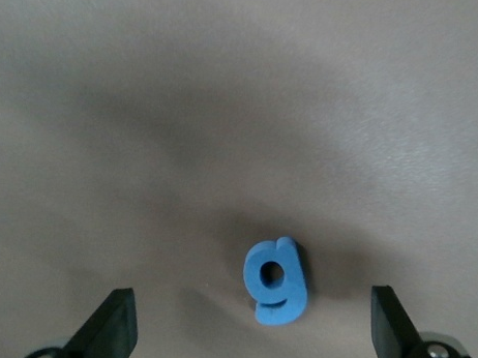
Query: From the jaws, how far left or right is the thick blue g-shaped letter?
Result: right 1.1 centimeters
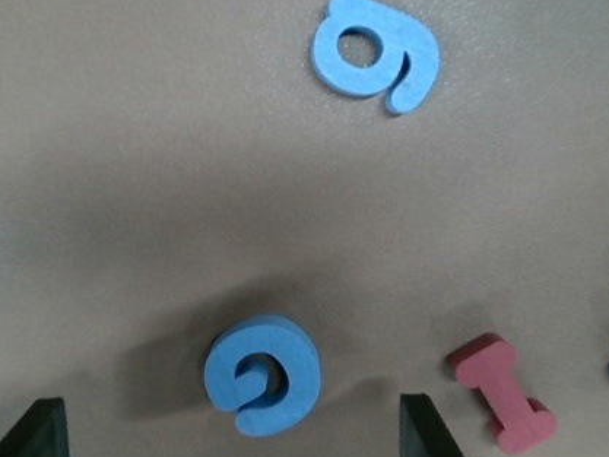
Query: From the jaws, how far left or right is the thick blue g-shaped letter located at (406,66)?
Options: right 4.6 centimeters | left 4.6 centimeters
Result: right 4.6 centimeters
